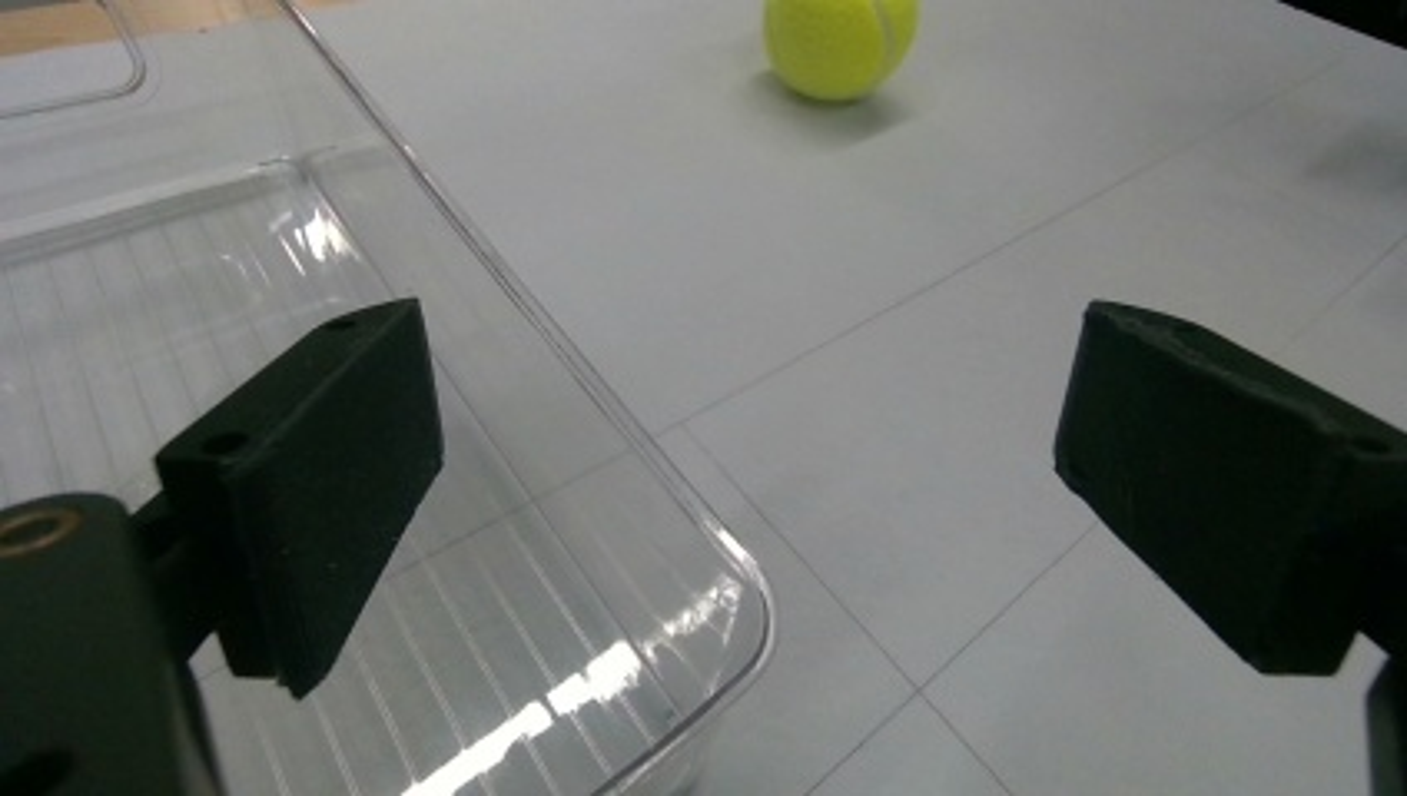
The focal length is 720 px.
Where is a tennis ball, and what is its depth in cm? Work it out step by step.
Position in the image: (837, 41)
Edges: (768, 49), (907, 49)
Span in the image = 907 - 768 = 139 px
Actual span ≈ 5.9 cm
Distance = focal length × actual span / span in the image = 720 × 5.9 / 139 = 30.6 cm
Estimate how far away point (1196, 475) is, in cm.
7.4
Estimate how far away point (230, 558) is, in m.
0.063
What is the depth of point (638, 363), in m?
0.213
